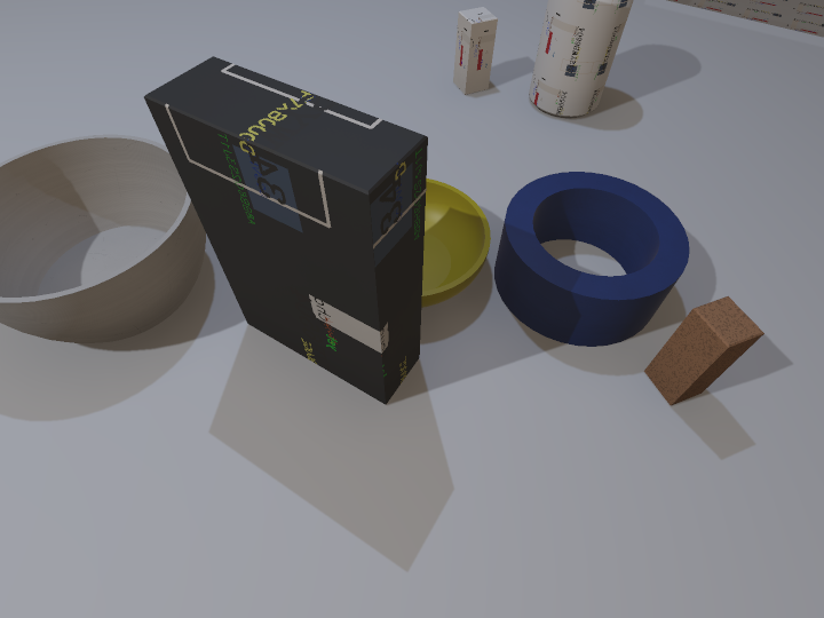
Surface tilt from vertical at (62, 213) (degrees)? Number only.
20

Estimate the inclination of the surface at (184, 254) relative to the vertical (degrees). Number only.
6

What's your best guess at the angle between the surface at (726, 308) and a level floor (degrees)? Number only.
0

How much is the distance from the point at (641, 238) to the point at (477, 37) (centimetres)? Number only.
24

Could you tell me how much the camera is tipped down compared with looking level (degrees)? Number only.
54

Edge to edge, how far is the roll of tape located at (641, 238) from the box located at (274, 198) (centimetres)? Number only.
7

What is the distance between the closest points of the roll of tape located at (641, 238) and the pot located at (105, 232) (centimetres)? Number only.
19

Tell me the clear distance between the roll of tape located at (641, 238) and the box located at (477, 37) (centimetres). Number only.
18

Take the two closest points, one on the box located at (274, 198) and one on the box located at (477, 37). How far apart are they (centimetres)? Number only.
28

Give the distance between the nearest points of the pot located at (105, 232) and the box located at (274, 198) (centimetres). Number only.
3

